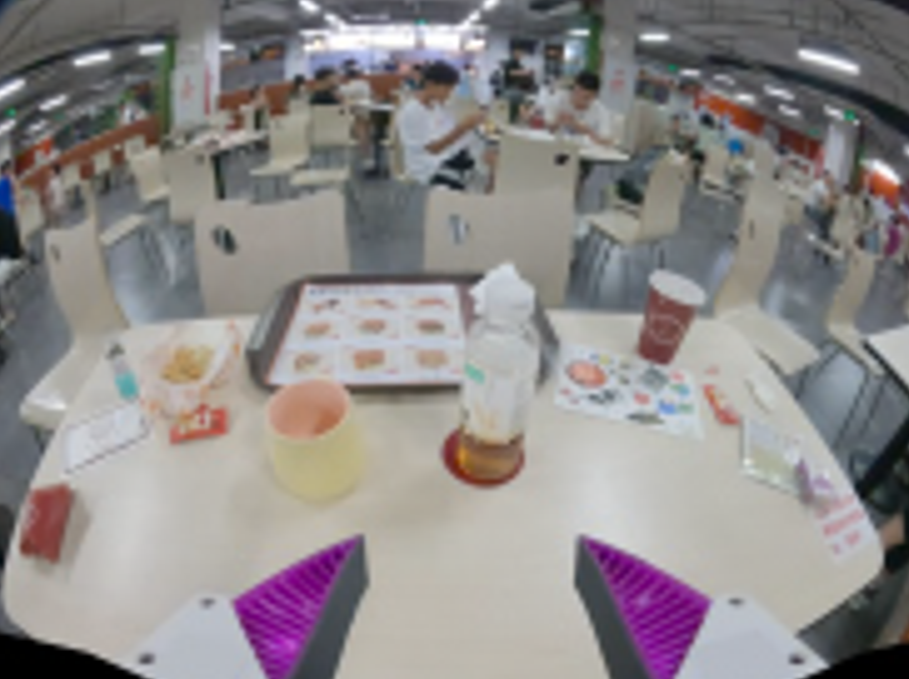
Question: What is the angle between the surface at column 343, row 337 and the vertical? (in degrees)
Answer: 90

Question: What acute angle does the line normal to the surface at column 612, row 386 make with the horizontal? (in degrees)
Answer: 89

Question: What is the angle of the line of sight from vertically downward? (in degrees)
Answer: 55

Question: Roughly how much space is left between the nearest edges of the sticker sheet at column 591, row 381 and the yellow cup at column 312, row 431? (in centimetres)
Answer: 25.9

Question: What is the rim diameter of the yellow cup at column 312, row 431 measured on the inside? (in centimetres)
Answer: 7.9

